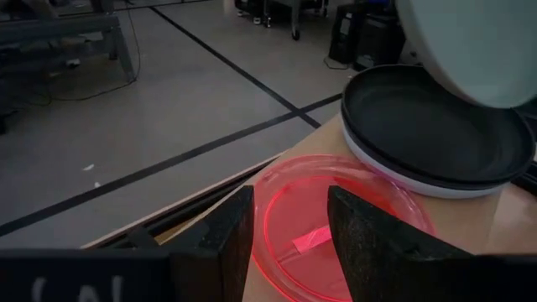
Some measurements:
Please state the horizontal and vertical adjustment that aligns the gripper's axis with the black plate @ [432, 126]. 17.4 centimeters right, then 2.0 centimeters down
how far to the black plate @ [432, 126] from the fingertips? 26.9 centimeters
